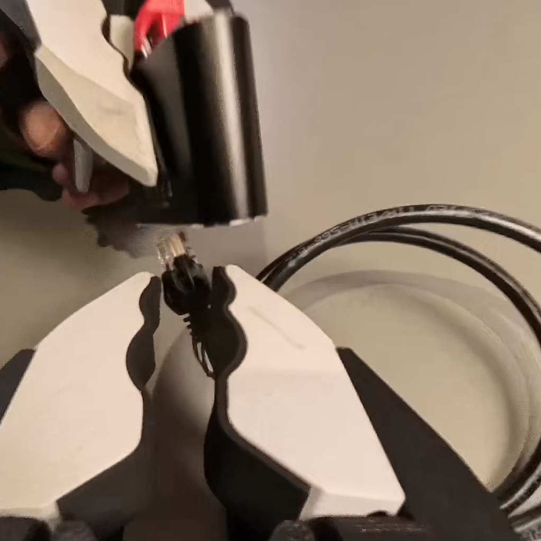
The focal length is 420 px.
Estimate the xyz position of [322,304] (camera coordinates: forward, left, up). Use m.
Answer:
(0.203, -0.021, -0.017)

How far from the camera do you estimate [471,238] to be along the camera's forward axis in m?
0.210

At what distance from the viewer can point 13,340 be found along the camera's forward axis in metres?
0.218

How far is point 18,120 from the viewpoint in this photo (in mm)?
168

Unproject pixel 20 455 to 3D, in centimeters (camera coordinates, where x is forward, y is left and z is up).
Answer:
(6.2, 4.1, -3.1)

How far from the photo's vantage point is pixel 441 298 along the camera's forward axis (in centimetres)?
19.7

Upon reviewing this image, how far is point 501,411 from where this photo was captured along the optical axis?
0.562ft

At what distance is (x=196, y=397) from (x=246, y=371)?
0.111 metres

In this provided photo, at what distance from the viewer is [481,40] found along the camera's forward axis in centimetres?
27.1

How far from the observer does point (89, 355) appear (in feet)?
0.280

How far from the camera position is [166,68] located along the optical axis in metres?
0.118

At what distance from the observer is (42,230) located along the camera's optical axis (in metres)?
0.257

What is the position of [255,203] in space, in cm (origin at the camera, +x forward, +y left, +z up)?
(12.3, 0.6, 1.8)
